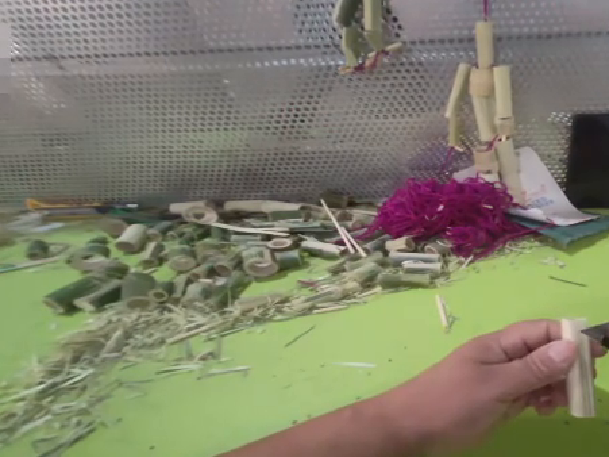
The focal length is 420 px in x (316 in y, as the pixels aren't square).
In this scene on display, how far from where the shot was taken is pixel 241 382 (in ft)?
1.242

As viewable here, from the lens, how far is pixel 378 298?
17.48 inches

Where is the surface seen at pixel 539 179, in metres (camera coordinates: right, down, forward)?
(0.323, -0.101, 0.552)

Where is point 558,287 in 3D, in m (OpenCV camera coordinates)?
(0.252, 0.077, 0.380)

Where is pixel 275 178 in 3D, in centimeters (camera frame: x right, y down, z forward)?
(-4.1, -11.0, 80.5)

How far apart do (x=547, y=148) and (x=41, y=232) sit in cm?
79.0

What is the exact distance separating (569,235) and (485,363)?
0.314m

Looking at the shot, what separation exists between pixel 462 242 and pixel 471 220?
4.4 cm

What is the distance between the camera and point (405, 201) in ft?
1.661

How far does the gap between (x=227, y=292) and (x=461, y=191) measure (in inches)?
11.85

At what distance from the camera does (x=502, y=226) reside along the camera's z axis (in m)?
0.483

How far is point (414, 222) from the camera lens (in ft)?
1.643

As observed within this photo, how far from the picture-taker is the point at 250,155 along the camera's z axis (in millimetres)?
901

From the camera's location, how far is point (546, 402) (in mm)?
221

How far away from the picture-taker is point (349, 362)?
363 mm

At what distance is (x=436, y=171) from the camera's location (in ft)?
2.472
